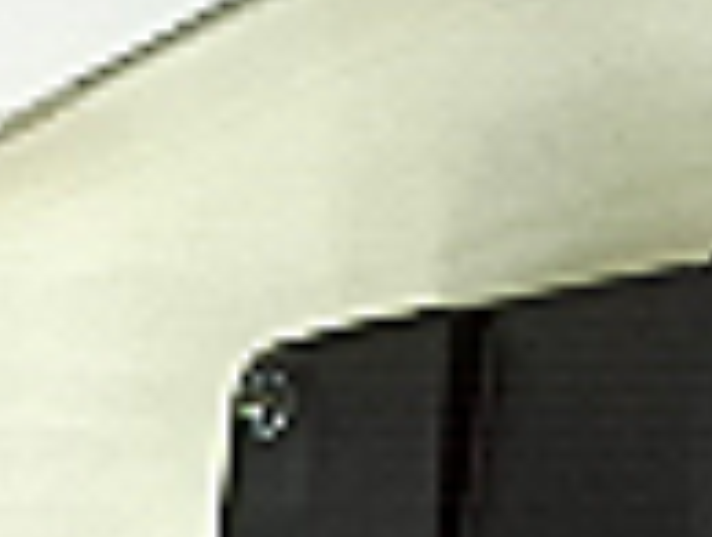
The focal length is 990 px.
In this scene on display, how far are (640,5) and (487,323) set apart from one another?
42.4 centimetres

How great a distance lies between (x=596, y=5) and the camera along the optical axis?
1010 millimetres

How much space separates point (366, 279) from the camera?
1.163m

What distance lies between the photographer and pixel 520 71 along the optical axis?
41.89 inches

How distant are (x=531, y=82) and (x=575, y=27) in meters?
0.072

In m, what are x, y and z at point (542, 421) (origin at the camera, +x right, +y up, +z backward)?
(0.130, -0.108, -0.682)

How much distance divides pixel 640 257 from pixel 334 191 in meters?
0.431

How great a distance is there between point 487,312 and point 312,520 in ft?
0.676

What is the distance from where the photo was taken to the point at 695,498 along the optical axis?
53.1 cm

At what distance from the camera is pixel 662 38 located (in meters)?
0.951

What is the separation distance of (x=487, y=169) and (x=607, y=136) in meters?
0.148

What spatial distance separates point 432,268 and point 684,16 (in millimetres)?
373

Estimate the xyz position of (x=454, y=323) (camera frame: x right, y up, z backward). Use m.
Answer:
(0.073, -0.040, -0.728)

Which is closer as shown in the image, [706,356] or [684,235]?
[706,356]

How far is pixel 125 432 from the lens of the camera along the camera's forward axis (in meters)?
1.411

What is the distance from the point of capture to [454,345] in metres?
0.723

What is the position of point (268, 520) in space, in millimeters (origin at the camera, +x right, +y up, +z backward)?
(-67, -198, -790)

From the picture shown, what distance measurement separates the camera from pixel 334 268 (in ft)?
3.946

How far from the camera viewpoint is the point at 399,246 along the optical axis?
3.731 feet
